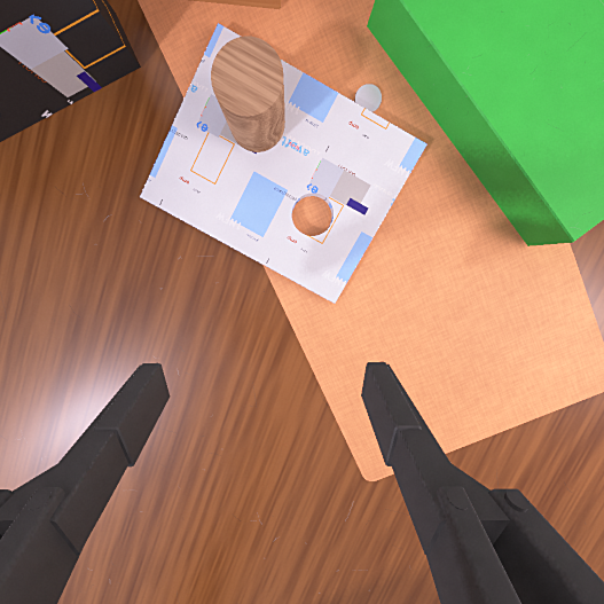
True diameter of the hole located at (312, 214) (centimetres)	3
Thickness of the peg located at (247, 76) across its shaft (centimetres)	4
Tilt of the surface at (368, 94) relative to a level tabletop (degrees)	0
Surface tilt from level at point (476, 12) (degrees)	0
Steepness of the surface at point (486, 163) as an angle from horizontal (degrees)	90
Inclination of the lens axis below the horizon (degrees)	81
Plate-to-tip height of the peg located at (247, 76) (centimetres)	4
